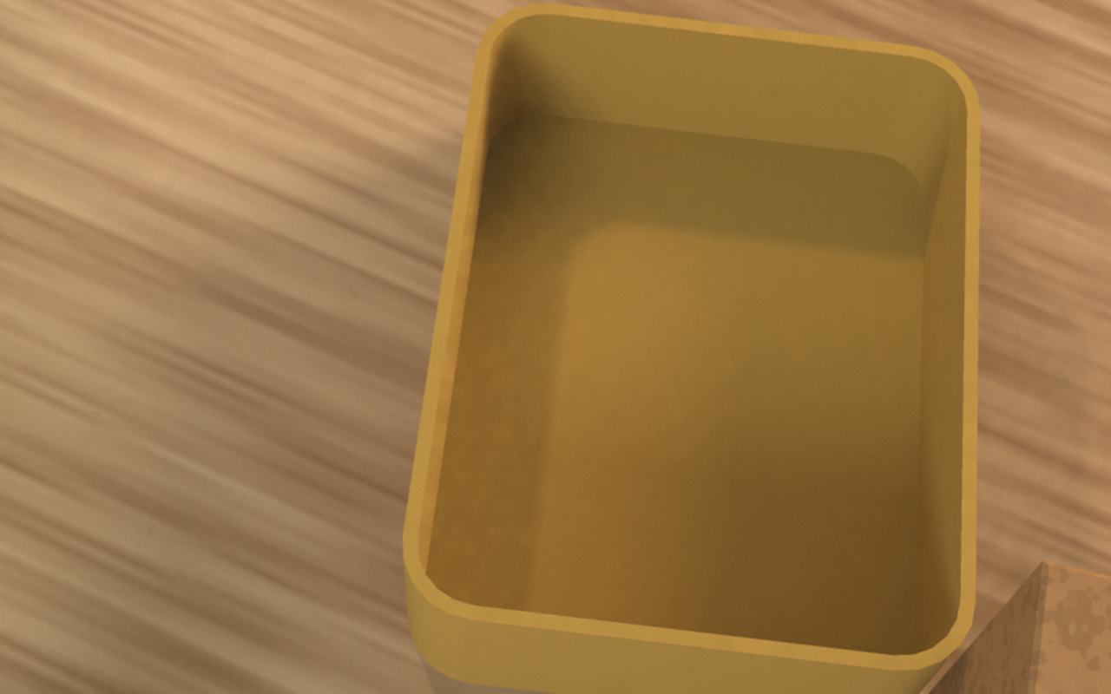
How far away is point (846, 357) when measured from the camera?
0.345 m

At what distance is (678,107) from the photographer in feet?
1.172

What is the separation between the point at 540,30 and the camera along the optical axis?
33.9cm

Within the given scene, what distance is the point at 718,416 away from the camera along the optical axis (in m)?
0.338

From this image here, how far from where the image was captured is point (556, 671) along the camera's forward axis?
305mm

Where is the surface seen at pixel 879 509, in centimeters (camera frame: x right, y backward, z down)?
(5.8, -33.2, 2.9)

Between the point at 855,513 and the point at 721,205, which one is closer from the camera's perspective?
the point at 855,513

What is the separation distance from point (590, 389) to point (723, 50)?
0.218ft

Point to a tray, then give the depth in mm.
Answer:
(701,364), 343 mm

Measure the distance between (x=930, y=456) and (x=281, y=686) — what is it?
0.391 ft

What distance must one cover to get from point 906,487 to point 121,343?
0.478 ft

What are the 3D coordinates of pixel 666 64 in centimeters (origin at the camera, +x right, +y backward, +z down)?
(2.1, -34.5, -5.2)

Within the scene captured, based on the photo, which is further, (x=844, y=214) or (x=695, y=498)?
(x=844, y=214)

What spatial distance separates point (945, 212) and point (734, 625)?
8.5 centimetres

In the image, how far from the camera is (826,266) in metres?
0.353

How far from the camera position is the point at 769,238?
355mm

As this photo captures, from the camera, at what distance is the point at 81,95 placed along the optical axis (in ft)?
1.197

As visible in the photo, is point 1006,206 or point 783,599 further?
point 1006,206
